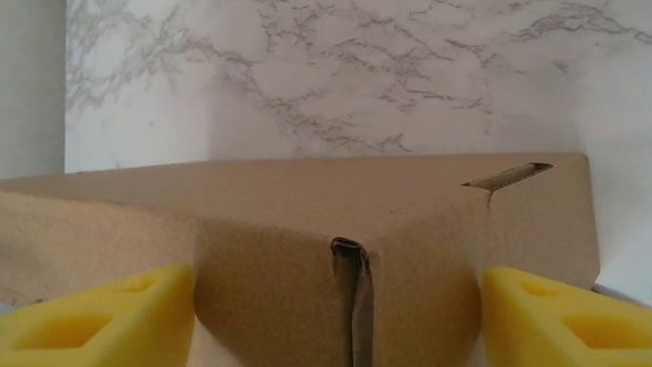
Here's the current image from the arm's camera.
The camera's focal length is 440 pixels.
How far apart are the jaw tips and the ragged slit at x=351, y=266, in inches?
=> My estimate: 1.0 inches.
